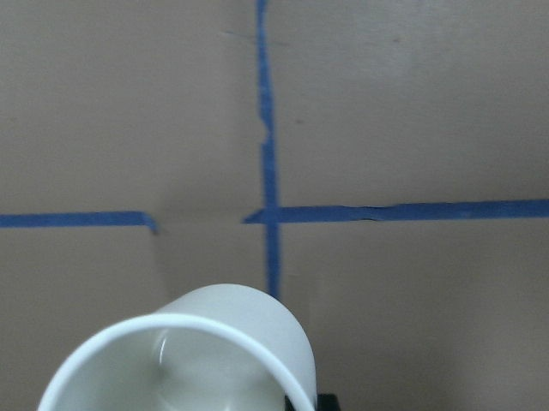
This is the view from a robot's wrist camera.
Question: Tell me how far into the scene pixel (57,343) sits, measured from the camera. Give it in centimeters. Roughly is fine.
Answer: approximately 28 centimeters

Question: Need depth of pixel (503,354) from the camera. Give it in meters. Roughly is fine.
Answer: approximately 0.22 meters

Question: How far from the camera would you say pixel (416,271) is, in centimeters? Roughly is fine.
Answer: approximately 23 centimeters

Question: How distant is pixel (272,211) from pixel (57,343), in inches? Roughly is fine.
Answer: approximately 7 inches

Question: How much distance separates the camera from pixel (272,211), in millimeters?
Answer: approximately 249 millimeters

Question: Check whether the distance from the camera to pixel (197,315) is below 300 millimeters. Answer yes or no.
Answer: yes

